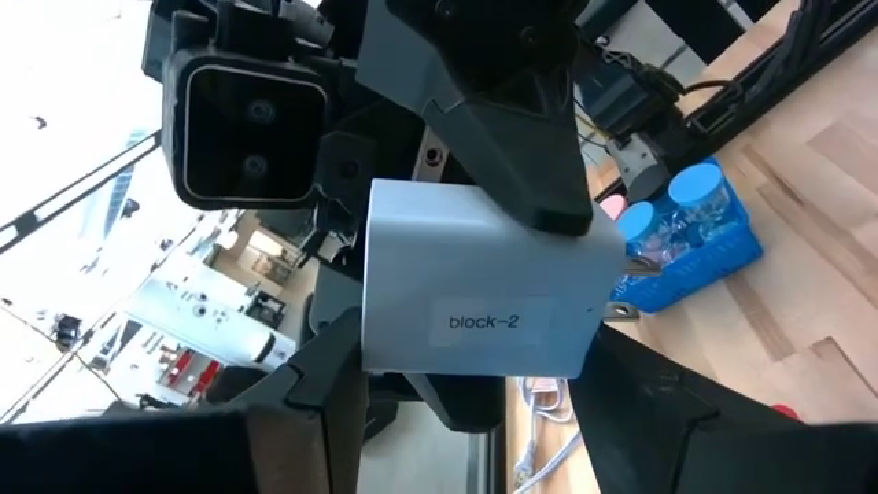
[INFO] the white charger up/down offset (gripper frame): 2.2 cm up
